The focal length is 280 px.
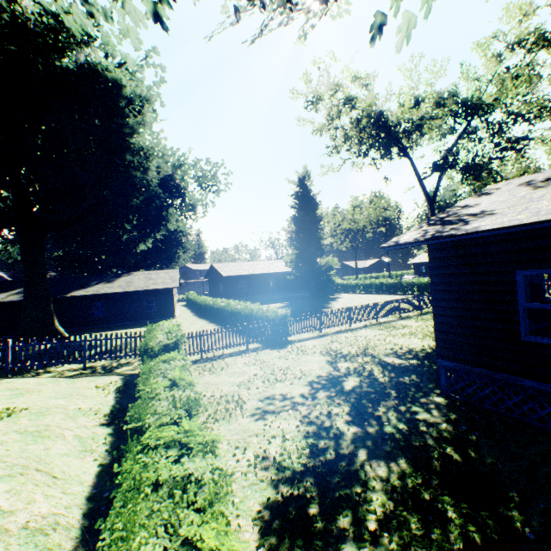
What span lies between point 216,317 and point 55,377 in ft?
56.7

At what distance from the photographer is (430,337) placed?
14.2m

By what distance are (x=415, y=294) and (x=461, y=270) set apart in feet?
105

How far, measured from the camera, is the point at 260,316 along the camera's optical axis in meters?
18.3

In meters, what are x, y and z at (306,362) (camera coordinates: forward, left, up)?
(12.00, -1.33, -3.81)

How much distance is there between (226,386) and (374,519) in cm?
674

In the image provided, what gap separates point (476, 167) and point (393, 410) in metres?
18.2

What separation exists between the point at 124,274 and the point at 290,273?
23.9m

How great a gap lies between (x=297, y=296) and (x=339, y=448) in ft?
140

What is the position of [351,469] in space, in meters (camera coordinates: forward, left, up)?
(5.36, -1.48, -3.77)

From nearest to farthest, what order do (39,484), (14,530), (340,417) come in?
(14,530) → (39,484) → (340,417)

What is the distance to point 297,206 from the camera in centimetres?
4341

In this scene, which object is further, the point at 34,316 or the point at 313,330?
the point at 34,316

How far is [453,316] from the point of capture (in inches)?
299

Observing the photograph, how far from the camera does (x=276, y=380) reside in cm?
1012

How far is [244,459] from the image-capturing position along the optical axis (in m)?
5.92

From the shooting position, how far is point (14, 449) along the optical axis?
524 centimetres

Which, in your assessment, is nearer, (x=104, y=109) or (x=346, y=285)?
(x=104, y=109)

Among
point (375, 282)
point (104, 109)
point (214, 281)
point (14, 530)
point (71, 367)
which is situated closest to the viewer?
point (14, 530)

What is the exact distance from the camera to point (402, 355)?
470 inches

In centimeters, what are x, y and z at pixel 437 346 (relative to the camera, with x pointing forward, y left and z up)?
(805, -474, -208)

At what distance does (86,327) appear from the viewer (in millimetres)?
28750

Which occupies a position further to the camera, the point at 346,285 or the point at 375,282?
the point at 346,285
